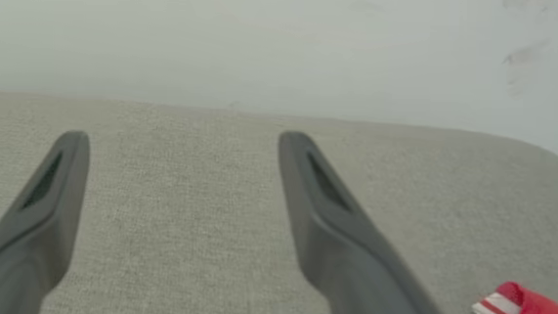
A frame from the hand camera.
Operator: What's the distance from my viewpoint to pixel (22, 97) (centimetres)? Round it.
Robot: Approx. 45 cm.
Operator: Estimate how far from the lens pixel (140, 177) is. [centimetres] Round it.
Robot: Approx. 36 cm.
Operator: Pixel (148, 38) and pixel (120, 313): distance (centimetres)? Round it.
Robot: Approx. 43 cm.
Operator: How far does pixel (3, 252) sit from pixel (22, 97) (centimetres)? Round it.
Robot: Approx. 44 cm.
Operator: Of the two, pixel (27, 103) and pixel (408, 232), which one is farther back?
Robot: Pixel (27, 103).
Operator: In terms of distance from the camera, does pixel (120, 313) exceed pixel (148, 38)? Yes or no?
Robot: No.
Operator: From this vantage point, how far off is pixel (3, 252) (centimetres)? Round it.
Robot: Approx. 7 cm.
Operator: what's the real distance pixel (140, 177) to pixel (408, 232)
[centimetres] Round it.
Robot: Approx. 20 cm.
